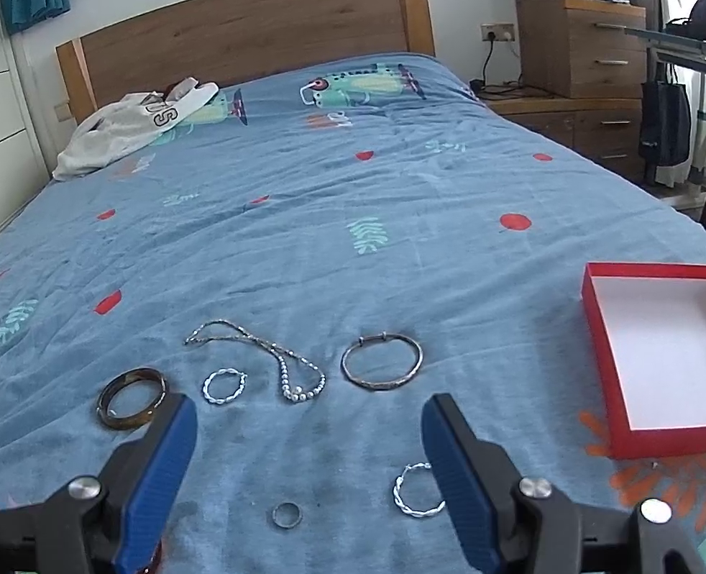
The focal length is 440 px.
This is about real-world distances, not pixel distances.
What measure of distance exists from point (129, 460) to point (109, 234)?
746 mm

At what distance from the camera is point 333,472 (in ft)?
0.965

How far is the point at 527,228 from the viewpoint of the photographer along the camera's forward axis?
54.3 cm

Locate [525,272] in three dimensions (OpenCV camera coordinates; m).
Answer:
(0.190, -0.015, 0.459)

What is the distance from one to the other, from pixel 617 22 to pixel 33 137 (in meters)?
2.604

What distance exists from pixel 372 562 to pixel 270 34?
1768mm

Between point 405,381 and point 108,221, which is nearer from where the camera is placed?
point 405,381

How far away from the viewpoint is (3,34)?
125.7 centimetres

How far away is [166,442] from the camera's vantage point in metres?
0.091

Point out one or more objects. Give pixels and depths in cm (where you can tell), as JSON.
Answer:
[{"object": "bed cover", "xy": [317, 203], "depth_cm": 68.1}, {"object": "twisted silver bangle", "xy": [415, 493]}, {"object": "small ring", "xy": [286, 514]}, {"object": "red box", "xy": [691, 354]}]

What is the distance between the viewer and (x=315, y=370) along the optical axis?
379mm

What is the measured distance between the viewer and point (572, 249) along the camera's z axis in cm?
48.4

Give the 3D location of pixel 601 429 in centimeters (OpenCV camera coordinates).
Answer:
(19.2, 10.7, 28.7)

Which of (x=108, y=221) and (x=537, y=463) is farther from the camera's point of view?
(x=108, y=221)

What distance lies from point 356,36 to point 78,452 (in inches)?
68.11

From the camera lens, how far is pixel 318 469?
29.8 cm

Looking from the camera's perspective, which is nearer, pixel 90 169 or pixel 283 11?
pixel 90 169

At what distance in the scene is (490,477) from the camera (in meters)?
0.082
